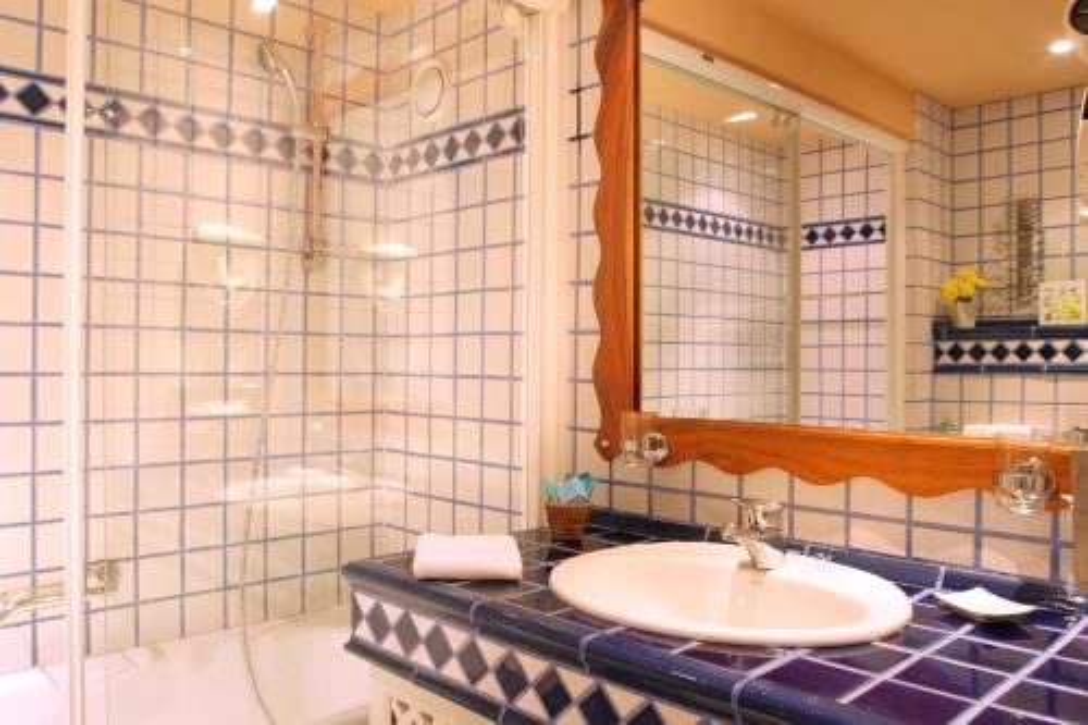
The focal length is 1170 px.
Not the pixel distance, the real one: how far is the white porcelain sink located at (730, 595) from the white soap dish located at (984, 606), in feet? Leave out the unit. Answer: 1.1
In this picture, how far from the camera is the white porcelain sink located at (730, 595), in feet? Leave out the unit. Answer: 5.4
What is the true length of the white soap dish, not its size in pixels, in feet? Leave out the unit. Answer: 0.4
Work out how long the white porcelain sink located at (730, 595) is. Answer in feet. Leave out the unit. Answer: 1.6
